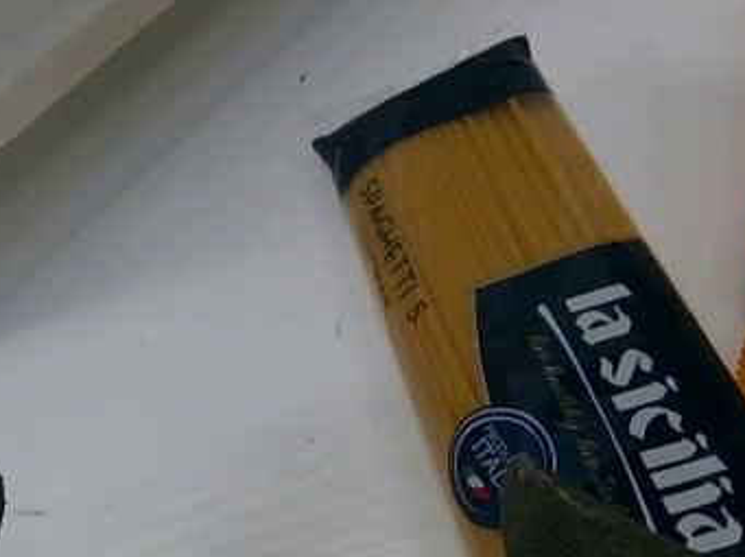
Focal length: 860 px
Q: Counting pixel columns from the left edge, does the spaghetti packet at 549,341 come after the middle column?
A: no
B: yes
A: B
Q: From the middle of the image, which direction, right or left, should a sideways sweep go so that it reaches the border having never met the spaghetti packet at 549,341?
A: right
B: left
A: B
